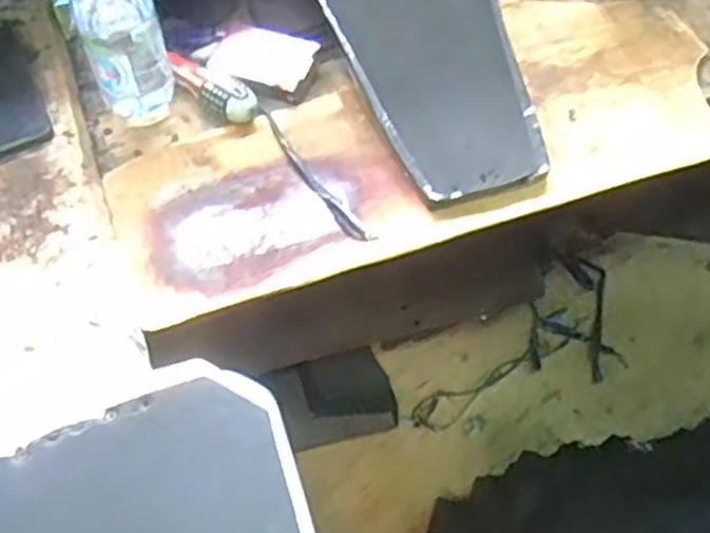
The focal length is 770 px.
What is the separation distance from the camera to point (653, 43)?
0.748 m

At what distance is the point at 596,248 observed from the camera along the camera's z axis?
1.532 metres

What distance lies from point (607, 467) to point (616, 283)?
2.041 ft

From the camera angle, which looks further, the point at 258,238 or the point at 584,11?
the point at 584,11

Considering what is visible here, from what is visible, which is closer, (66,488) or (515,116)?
(66,488)

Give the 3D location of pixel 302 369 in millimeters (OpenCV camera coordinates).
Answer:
(-93, 182, 1380)

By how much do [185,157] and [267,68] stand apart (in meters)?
0.115

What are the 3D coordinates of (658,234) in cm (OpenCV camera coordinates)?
(61.1, -6.5, 154.7)

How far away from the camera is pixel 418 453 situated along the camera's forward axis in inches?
53.03

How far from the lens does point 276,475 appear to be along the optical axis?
508mm

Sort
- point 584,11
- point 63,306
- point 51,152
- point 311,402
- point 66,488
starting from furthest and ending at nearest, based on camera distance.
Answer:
point 311,402
point 584,11
point 51,152
point 63,306
point 66,488

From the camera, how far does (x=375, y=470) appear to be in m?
1.339

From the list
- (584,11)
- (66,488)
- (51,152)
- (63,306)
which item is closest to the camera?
(66,488)

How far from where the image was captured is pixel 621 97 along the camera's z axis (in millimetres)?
714

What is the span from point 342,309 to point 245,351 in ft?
0.632

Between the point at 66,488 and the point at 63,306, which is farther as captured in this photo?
the point at 63,306

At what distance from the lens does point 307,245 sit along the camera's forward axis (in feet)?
2.068

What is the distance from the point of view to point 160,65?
2.179 ft

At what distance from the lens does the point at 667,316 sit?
1464 mm

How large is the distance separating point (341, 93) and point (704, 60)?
356mm

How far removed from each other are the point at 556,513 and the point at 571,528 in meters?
0.023

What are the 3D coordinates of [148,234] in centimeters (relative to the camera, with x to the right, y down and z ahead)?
(-16.8, -2.6, 62.9)

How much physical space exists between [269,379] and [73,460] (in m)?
0.838
